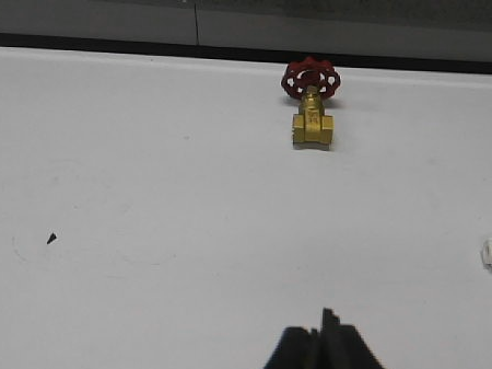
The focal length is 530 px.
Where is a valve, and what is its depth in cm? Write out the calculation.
Location: (311, 81)
Edge pixels: (308, 141), (311, 57)
Size in pixels = √((311 − 308)² + (141 − 57)²) = 84 px
Actual size ≈ 7.5 cm
Depth = focal length × actual size ÷ size in pixels = 530 × 7.5 ÷ 84 = 47.3 cm
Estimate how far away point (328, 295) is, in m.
0.373
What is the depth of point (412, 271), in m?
0.393
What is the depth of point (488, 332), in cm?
36.7
